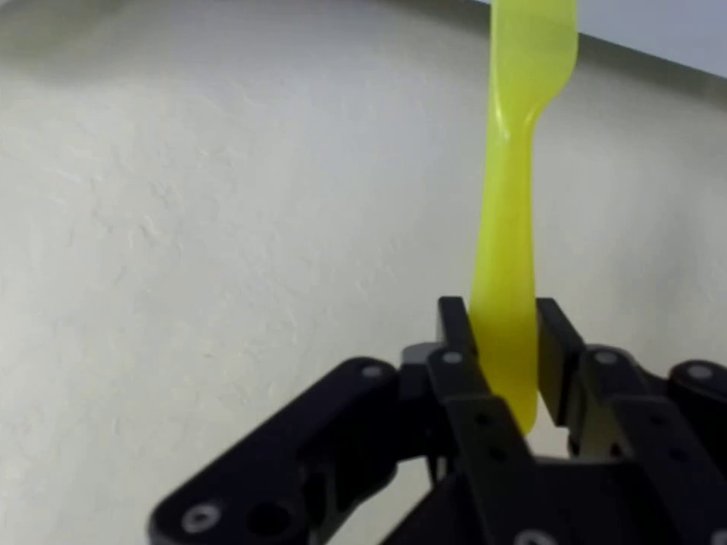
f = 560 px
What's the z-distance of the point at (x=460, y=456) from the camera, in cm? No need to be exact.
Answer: 9 cm
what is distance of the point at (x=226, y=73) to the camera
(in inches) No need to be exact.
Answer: 19 in
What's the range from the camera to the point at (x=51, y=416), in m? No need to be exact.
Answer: 0.41 m
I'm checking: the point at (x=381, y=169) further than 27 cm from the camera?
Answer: yes
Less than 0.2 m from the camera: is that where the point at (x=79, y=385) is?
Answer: no
